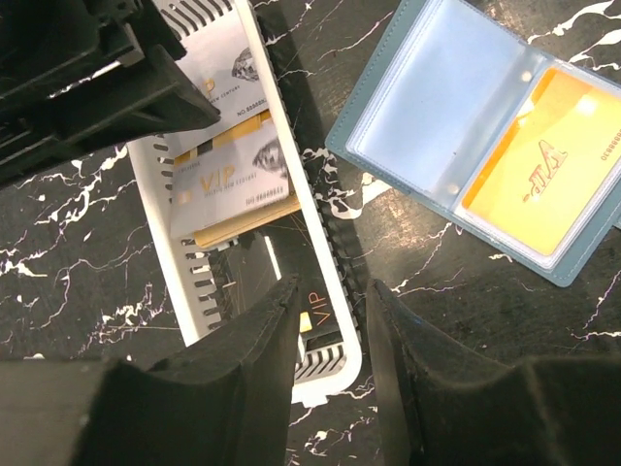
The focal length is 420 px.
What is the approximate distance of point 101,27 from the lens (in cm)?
15.6

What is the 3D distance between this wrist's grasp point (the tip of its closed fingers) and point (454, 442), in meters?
0.099

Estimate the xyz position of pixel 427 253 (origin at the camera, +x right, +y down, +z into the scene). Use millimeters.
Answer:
(70, 12, 246)

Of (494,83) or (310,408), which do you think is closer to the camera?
(494,83)

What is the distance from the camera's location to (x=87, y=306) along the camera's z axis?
0.347 metres

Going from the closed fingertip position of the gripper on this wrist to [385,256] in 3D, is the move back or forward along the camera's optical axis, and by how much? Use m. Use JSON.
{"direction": "forward", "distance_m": 0.107}

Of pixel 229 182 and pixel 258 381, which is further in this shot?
pixel 229 182

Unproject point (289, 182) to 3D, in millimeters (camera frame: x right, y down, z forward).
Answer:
(-11, -29, 239)

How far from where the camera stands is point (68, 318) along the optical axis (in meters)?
0.355

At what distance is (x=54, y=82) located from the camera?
16.0cm

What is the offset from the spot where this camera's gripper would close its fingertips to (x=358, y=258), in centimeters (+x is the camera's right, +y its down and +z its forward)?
(2.3, -0.3, 11.3)

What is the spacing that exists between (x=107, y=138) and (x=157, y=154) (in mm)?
80

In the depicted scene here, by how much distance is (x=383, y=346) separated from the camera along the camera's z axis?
0.095 metres

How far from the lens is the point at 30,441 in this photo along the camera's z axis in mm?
31

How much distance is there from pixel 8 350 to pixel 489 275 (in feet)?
1.329

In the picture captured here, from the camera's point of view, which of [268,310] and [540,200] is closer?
[268,310]

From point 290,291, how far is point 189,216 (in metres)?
0.160

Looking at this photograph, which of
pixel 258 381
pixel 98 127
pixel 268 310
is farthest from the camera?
pixel 98 127

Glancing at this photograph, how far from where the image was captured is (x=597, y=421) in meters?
0.029

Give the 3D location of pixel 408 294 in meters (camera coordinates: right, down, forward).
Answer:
(0.060, 0.037, 0.251)

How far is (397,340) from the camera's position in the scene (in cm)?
8.7

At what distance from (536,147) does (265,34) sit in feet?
0.618

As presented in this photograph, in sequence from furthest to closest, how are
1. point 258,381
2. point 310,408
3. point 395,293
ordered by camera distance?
point 310,408
point 395,293
point 258,381

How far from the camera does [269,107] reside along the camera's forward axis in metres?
0.241

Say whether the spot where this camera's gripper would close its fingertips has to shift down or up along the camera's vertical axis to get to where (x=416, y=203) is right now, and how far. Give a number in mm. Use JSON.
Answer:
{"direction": "up", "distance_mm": 37}

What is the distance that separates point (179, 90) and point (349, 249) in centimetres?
13.4

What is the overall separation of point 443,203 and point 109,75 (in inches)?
6.88
